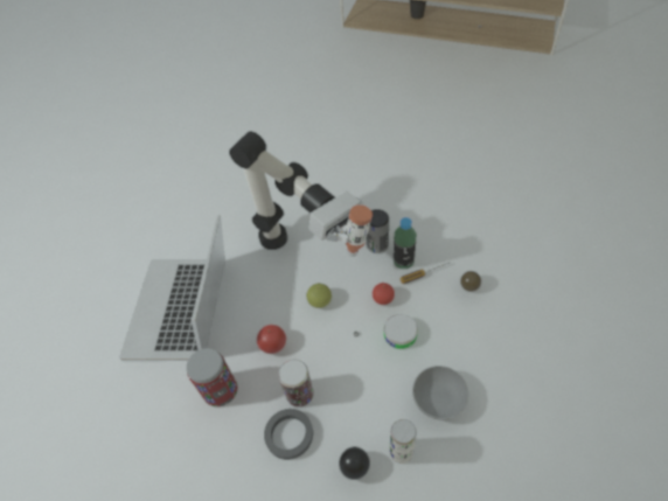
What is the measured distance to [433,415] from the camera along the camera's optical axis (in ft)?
3.802

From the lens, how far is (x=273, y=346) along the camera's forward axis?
125.6 cm

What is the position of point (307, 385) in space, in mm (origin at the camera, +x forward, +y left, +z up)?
(1151, 57, -299)

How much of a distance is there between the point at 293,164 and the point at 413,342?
0.549m

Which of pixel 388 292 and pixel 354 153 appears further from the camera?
pixel 354 153

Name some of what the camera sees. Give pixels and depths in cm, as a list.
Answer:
- bowl (440, 392): 120.0 cm
- can (296, 382): 112.0 cm
- bottle (404, 244): 134.3 cm

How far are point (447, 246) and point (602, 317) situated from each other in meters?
0.445

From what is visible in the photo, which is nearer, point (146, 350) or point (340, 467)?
point (340, 467)

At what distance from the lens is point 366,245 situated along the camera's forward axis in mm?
1478

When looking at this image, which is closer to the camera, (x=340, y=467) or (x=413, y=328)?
(x=340, y=467)

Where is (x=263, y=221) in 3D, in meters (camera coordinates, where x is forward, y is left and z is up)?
(1.409, 0.186, 0.077)

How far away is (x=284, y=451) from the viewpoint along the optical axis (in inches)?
44.45

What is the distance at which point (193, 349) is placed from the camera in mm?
1312

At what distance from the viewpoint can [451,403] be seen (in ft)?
3.877

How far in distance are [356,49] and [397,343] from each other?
52.78 inches

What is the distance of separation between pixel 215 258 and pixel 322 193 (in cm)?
31.3

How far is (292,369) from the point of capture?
1.139m

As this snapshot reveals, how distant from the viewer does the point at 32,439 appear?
1.218 metres
